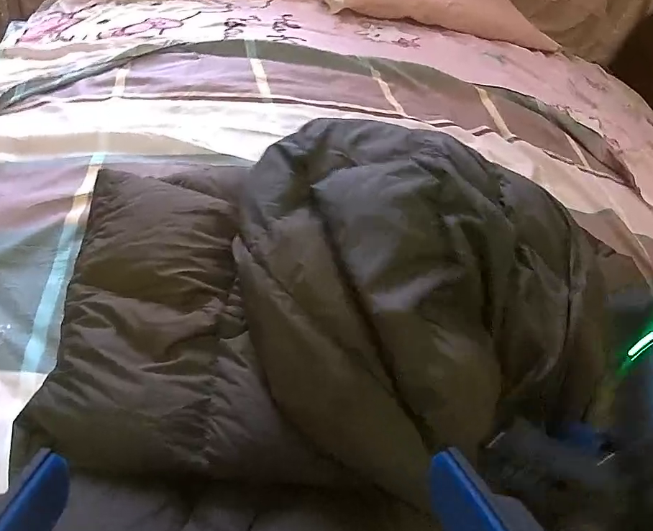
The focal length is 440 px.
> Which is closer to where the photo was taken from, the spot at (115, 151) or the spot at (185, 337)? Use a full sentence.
In this photo, of the spot at (115, 151) and the spot at (185, 337), the one closer to the camera is the spot at (185, 337).
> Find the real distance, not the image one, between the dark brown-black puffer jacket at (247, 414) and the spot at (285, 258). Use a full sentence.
The estimated distance from the spot at (285, 258) to the dark brown-black puffer jacket at (247, 414) is 0.095 m.
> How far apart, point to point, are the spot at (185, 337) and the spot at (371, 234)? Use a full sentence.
The vector from the spot at (185, 337) to the spot at (371, 234) has a length of 0.133 m.
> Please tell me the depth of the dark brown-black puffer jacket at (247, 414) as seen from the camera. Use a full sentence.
The distance from the camera to the dark brown-black puffer jacket at (247, 414) is 0.247 m.
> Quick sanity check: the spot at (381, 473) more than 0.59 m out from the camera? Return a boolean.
false
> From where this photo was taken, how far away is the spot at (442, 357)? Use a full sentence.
The depth of the spot at (442, 357) is 0.229 m.
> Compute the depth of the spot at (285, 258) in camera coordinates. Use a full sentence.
The range from the camera to the spot at (285, 258) is 0.260 m.
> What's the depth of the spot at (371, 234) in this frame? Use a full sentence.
The z-distance from the camera to the spot at (371, 234) is 0.262 m.
